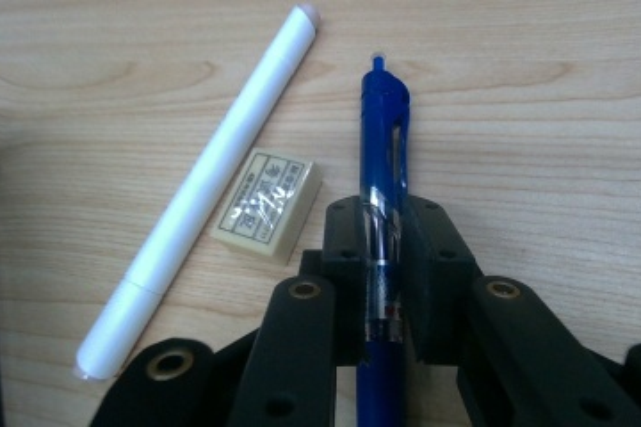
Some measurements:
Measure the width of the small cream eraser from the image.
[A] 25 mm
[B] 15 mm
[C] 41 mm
A

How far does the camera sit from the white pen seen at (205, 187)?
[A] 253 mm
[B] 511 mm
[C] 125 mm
C

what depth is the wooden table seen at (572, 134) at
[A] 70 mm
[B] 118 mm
B

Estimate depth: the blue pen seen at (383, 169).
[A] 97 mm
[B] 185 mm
A

